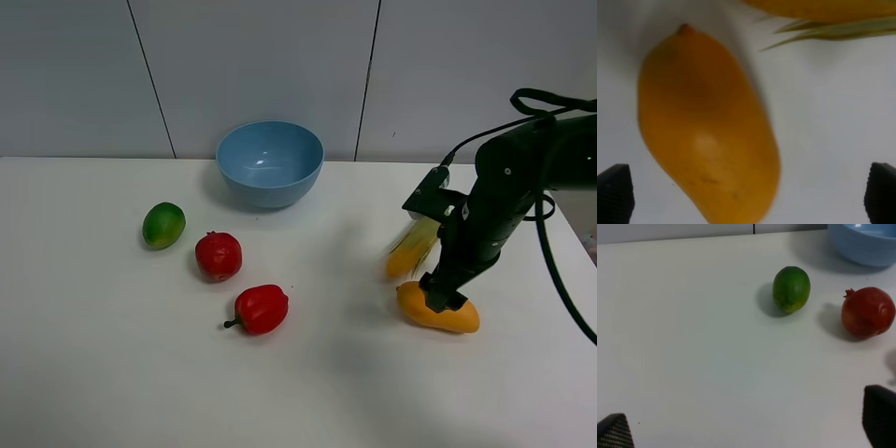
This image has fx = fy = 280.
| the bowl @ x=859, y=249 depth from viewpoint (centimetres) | 50.9 |
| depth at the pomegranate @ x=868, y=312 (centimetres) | 39.5 |
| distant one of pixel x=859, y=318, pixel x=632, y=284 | pixel x=632, y=284 |
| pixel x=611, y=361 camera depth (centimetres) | 42.6 |
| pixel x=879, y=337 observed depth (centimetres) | 44.6 |
